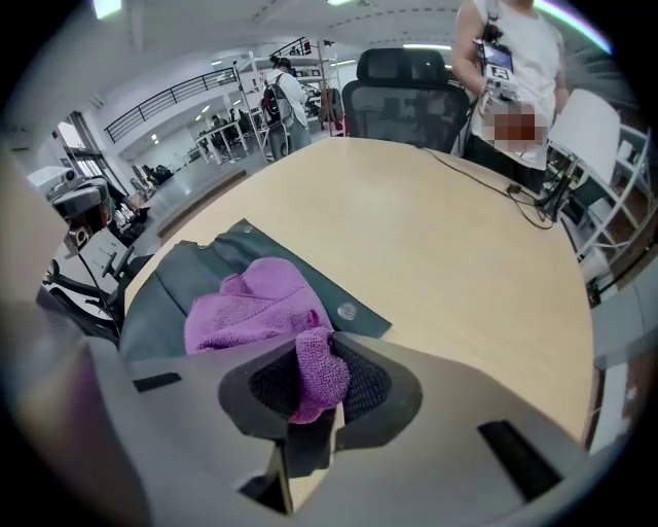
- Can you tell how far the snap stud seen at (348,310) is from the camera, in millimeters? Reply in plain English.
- Along the camera's viewing axis, the snap stud seen at (348,310) is 156 mm out.
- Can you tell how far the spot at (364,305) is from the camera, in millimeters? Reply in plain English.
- Along the camera's viewing axis, the spot at (364,305) is 158 mm out.
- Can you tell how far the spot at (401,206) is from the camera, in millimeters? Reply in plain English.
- Along the camera's viewing axis, the spot at (401,206) is 261 mm out.
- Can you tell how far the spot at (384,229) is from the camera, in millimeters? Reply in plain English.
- Along the camera's viewing axis, the spot at (384,229) is 232 mm out.
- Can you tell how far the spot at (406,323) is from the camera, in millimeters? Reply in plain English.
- Along the camera's viewing axis, the spot at (406,323) is 147 mm out.
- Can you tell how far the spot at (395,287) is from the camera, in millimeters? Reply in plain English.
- Along the camera's viewing axis, the spot at (395,287) is 173 mm out.
